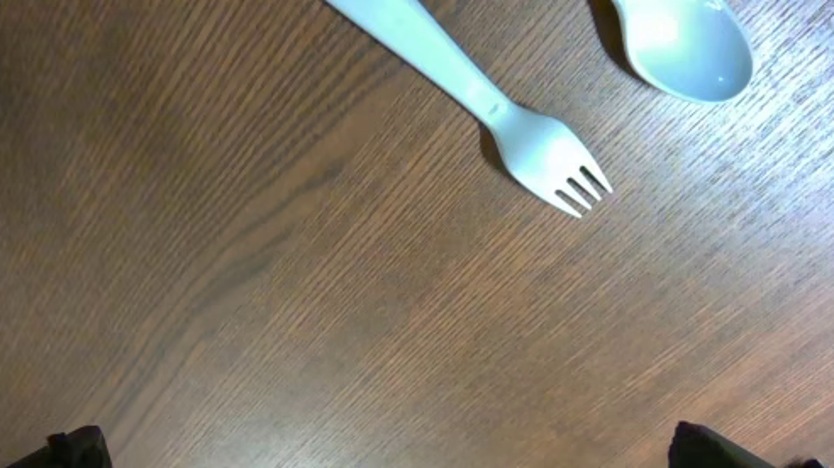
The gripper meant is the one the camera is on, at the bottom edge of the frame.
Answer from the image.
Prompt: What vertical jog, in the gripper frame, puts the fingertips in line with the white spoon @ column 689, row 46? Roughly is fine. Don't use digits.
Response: Up six centimetres.

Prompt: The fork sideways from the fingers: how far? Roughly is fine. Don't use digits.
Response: Right six centimetres.

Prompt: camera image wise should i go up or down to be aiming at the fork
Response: Up.

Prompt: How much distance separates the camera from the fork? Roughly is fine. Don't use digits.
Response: Twenty centimetres.

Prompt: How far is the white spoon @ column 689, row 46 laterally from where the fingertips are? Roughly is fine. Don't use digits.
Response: Right eleven centimetres.

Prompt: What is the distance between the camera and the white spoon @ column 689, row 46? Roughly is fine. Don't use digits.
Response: Nineteen centimetres.

